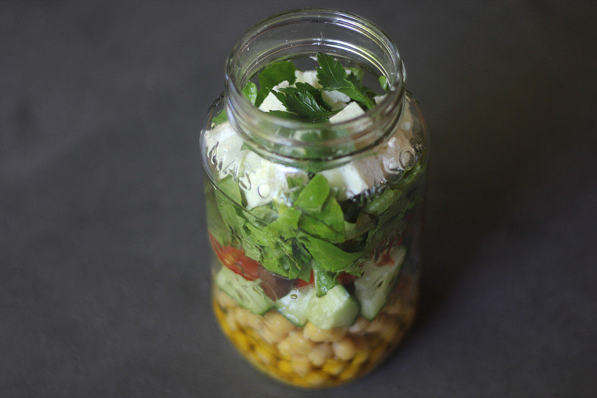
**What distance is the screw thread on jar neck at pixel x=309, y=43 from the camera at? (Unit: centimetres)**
About 48.3 centimetres from the camera.

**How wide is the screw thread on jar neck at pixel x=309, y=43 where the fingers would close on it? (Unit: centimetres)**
I'd say 7.2 centimetres.

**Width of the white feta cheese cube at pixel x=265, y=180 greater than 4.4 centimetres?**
Nope

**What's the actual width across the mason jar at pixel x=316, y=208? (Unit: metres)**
0.086 metres

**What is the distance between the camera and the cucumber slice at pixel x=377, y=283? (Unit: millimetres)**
Roughly 475 millimetres.

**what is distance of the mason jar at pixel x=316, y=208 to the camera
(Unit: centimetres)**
Roughly 42.9 centimetres.

